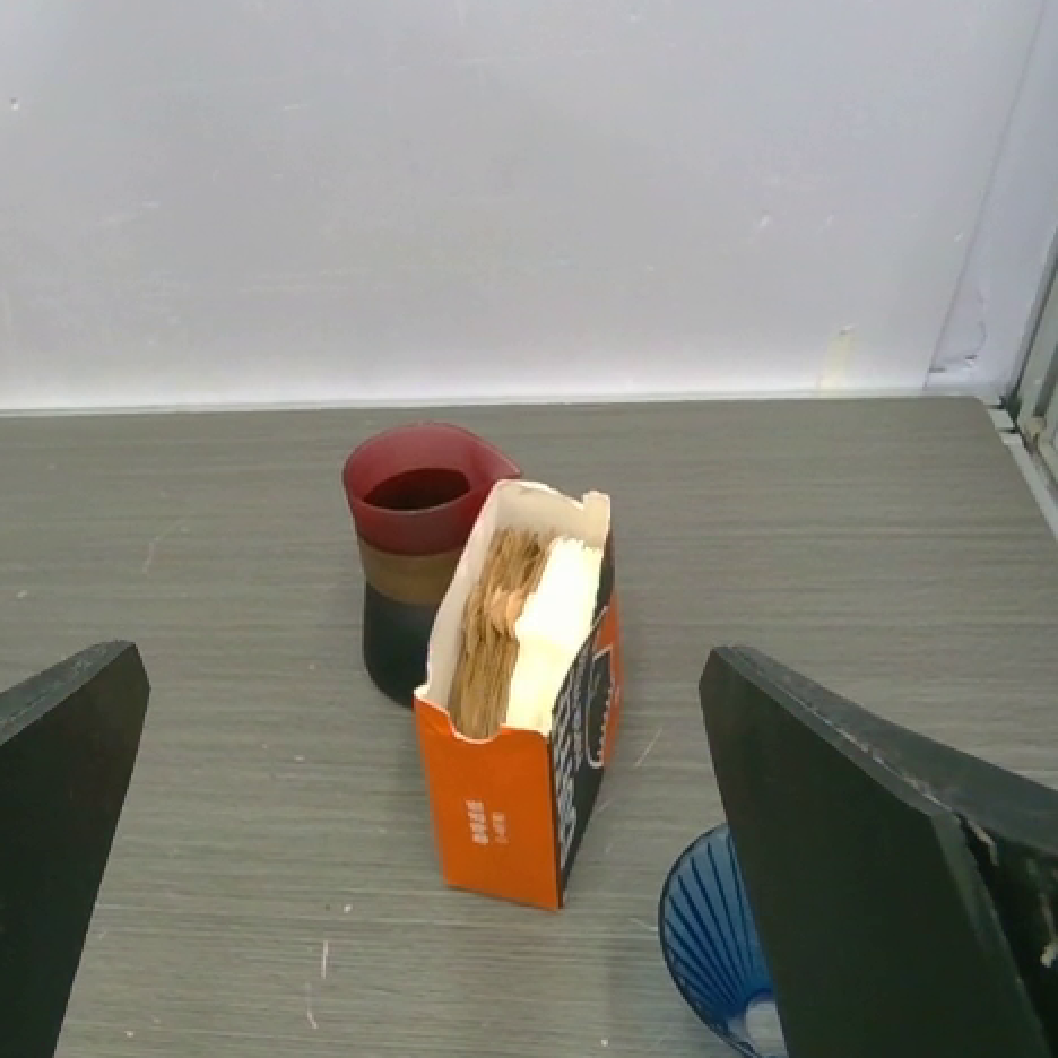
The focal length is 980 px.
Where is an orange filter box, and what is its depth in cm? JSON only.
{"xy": [509, 783], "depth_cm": 36.5}
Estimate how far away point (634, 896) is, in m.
0.430
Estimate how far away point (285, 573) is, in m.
0.619
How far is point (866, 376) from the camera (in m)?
0.720
